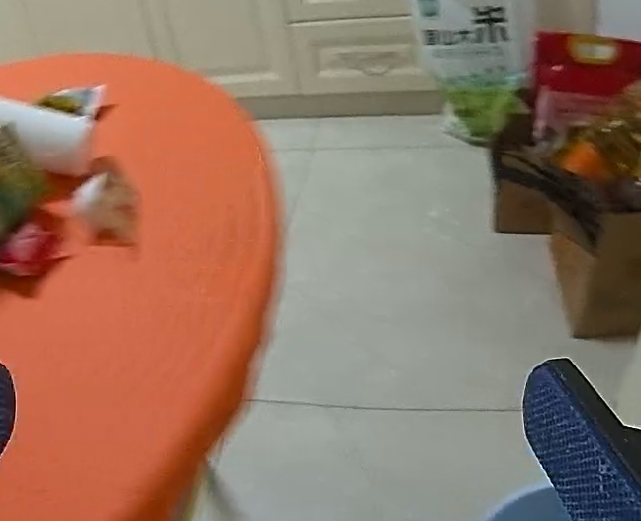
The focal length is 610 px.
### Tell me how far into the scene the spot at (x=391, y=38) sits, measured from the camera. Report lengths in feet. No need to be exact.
It's 5 feet away.

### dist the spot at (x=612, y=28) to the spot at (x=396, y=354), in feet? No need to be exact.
It's about 3 feet.

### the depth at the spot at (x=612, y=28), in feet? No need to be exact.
4 feet or so.

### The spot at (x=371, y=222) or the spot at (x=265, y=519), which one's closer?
The spot at (x=265, y=519) is closer to the camera.

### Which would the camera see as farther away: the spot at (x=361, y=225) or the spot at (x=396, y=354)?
Probably the spot at (x=361, y=225).

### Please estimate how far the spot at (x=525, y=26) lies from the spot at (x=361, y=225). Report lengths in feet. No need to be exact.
2 feet

